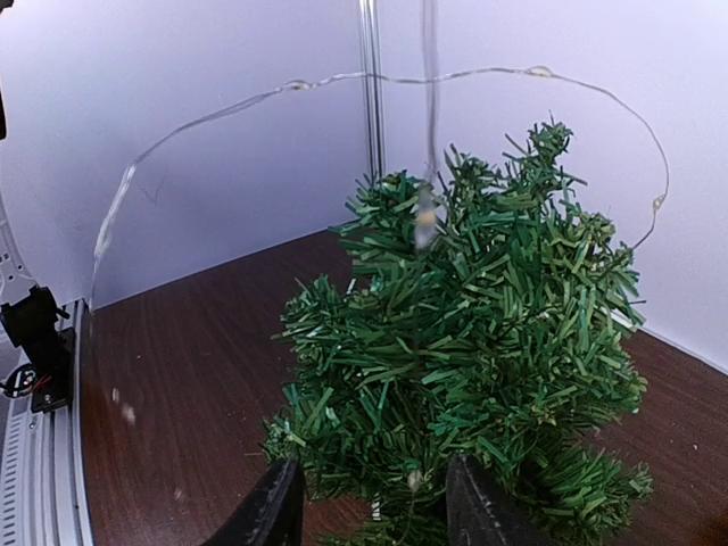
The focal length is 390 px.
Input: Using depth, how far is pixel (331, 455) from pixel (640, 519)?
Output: Just about 12.8 inches.
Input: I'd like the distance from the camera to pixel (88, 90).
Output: Roughly 19.7 inches from the viewpoint.
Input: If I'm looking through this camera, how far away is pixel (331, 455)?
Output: Its depth is about 4.8 inches.
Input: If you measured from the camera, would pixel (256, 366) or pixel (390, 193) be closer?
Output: Pixel (390, 193) sits closer.
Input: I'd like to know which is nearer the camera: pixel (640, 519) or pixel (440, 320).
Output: Closer: pixel (440, 320)
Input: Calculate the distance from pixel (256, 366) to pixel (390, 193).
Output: Roughly 15.4 inches.
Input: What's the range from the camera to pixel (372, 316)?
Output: The depth is 5.4 inches.
